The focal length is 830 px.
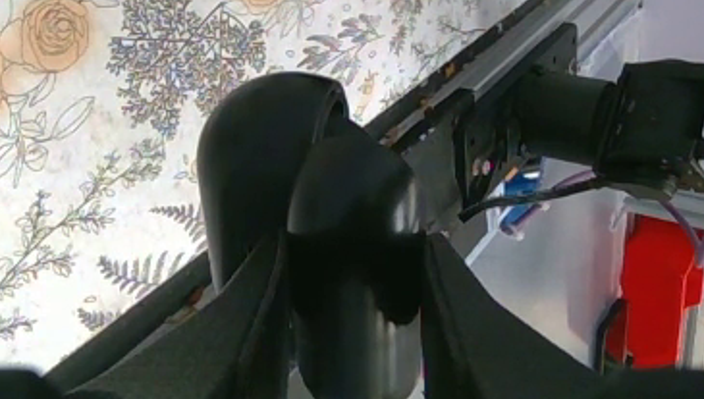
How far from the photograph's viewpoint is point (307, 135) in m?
0.14

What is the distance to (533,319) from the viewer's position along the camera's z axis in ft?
2.48

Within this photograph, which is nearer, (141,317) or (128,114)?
(128,114)

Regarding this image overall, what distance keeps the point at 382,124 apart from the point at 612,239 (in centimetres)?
55.3

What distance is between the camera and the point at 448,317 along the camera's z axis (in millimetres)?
104

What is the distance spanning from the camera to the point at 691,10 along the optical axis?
81.5 centimetres

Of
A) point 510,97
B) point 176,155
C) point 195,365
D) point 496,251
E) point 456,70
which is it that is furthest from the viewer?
point 496,251

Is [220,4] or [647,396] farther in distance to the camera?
[220,4]

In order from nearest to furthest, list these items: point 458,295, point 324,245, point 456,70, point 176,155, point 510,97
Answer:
point 458,295, point 324,245, point 176,155, point 456,70, point 510,97

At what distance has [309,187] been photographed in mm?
135

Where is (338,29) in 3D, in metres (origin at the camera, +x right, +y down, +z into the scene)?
(-0.007, -0.084, 0.403)

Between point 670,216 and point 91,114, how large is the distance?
31.28 inches

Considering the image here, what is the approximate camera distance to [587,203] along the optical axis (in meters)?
0.82

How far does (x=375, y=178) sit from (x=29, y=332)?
20.2 centimetres

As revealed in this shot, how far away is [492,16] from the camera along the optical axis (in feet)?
1.79

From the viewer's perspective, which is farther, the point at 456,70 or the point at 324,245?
the point at 456,70

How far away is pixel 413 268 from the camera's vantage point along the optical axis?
0.463ft

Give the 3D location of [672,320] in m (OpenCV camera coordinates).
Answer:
(0.380, 0.143, 0.983)

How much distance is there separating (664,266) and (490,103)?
51.1 cm

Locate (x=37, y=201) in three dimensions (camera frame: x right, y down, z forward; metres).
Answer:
(-0.106, 0.000, 0.283)

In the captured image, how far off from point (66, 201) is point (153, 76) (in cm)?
5.7

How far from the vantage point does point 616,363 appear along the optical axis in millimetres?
1019

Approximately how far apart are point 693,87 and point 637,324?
1.839 ft
